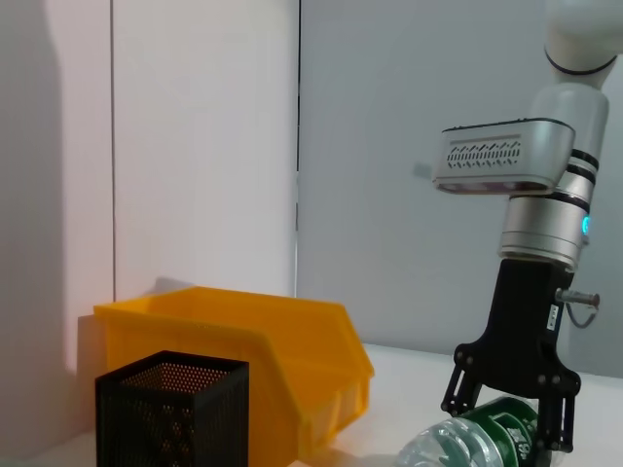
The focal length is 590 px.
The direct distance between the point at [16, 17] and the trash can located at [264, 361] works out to 13.0 inches.
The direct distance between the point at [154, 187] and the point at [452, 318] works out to 18.3 inches.
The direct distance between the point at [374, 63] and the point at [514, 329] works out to 22.4 inches.
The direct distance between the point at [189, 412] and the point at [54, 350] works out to 9.0 inches.
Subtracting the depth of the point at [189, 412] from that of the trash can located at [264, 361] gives 4.2 inches.
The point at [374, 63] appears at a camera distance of 34.6 inches.
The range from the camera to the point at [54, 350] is 20.2 inches.
